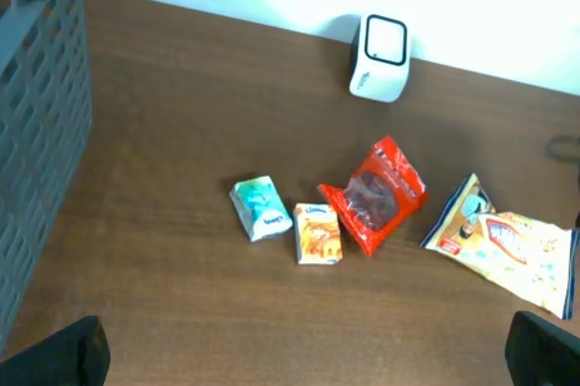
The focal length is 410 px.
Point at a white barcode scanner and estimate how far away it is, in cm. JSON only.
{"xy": [380, 43], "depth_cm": 65.7}
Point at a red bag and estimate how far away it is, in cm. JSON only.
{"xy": [382, 196], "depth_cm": 55.2}
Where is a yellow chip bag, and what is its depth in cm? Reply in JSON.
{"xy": [511, 247], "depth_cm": 57.3}
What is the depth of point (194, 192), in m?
0.517
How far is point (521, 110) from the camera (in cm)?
79.0
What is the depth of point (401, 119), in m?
0.686
